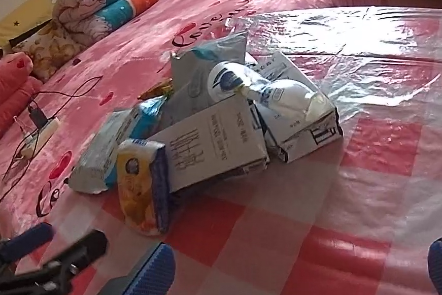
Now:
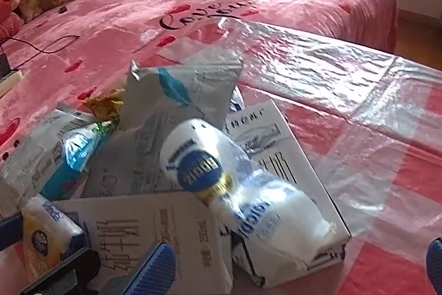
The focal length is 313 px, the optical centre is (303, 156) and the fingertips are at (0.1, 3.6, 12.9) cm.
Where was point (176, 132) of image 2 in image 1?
[213, 70]
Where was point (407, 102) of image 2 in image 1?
[382, 33]
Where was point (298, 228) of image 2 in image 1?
[297, 92]
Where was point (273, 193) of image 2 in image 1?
[281, 82]
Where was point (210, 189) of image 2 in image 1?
[241, 84]
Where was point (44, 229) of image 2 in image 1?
[136, 155]
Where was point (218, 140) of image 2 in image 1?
[242, 68]
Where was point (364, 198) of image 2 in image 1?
[355, 95]
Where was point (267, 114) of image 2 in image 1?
[276, 58]
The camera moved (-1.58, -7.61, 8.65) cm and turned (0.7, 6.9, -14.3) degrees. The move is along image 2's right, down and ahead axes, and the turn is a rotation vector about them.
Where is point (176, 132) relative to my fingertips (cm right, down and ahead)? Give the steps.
Same point in image 1: (213, 70)
Lens distortion: too large to triangulate
Depth by eye ≈ 14.5 cm
Right of the camera ≈ -6.3 cm
Down from the camera ≈ -1.2 cm
From the fingertips = (right, down, depth) - fingertips = (-6.3, -1.2, 14.5) - (0.1, 3.6, 12.9) = (-6.4, -4.8, 1.6) cm
Would the fingertips close on that exact spot? no
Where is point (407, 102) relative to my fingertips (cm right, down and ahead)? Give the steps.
Same point in image 1: (382, 33)
Lens distortion: too large to triangulate
Depth by eye ≈ 30.3 cm
Right of the camera ≈ 10.6 cm
Down from the camera ≈ -5.4 cm
From the fingertips = (right, down, depth) - fingertips = (10.6, -5.4, 30.3) - (0.1, 3.6, 12.9) = (10.5, -9.0, 17.4) cm
Would the fingertips close on that exact spot? no
